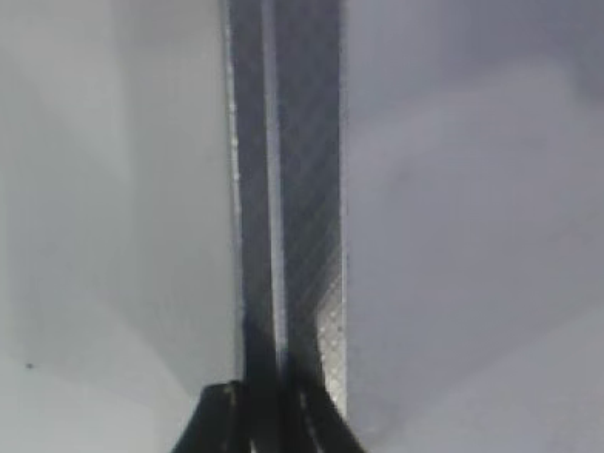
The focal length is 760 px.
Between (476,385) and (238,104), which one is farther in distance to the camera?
(476,385)

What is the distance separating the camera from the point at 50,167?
119 millimetres

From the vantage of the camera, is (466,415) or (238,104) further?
(466,415)

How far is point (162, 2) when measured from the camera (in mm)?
115

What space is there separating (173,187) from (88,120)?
17mm

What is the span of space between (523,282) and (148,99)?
2.78 inches

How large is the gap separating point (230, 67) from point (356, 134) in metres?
0.022

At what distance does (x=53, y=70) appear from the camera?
4.55 inches

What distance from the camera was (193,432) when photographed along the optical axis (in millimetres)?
98

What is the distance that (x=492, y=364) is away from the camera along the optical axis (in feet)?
0.451

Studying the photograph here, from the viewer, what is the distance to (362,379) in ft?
0.440

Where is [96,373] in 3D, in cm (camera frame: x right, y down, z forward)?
(-3.6, 2.6, 12.9)

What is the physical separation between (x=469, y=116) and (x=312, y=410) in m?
0.054

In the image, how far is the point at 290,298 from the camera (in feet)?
0.382

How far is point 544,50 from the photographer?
0.124m

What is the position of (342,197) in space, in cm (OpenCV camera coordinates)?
(0.6, -0.4, 11.8)

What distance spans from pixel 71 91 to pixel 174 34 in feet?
0.060

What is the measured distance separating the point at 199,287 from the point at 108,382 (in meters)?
0.024

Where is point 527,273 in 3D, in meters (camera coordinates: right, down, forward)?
(0.039, 0.008, 0.134)

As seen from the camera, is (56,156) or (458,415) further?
(458,415)

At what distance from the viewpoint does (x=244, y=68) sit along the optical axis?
0.111m
